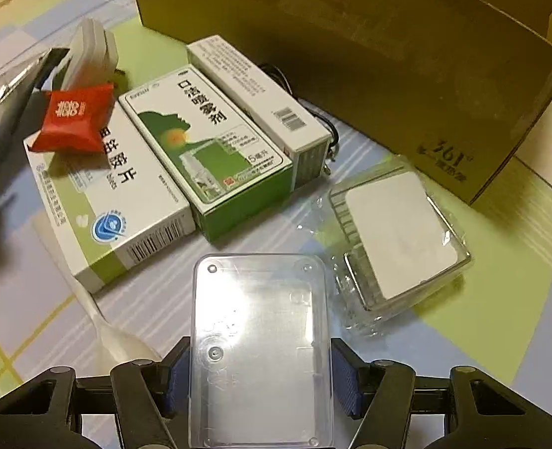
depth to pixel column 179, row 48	31 centimetres
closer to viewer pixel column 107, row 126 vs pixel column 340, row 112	pixel column 107, row 126
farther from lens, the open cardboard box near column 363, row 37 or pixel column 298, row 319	the open cardboard box near column 363, row 37
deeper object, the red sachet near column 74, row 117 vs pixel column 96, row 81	pixel column 96, row 81
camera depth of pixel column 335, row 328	20 centimetres
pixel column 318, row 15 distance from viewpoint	21 centimetres
